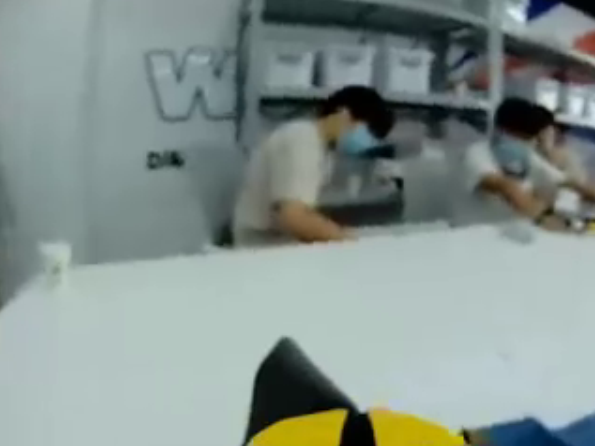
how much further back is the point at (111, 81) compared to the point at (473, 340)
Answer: 1.54 m farther.
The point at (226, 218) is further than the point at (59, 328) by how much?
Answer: It's 1.96 m farther away.
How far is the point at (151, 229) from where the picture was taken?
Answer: It's roughly 2.32 m from the lens.
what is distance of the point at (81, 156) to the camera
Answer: The camera is 2.00 m from the point at (81, 156).
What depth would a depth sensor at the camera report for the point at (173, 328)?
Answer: 0.50 m, roughly.
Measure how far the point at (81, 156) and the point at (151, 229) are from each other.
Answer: That's roughly 0.62 m.
